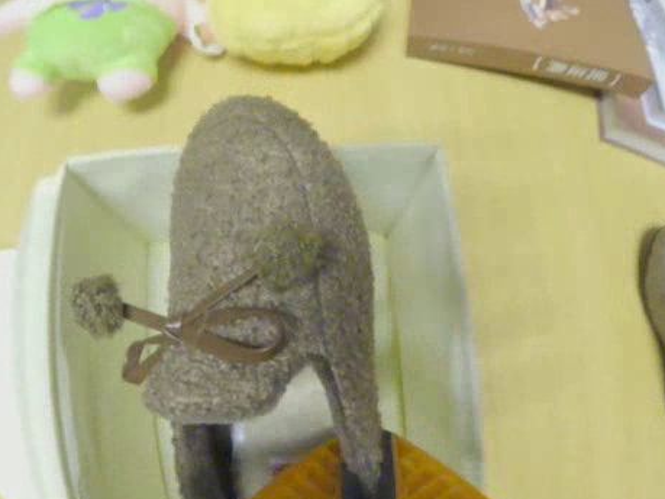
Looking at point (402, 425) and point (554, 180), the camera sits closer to point (402, 425).
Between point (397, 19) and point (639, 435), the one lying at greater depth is point (397, 19).
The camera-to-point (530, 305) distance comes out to 386 mm.
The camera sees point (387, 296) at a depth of 357 mm.
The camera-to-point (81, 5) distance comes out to 301 mm.
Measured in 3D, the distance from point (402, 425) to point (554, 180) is 299 mm.
